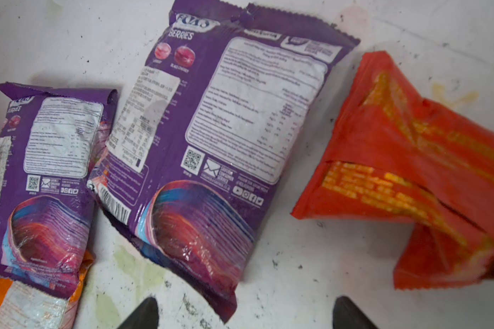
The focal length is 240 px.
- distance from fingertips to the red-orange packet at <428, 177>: 0.082 m
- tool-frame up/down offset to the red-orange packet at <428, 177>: up: 0.050 m
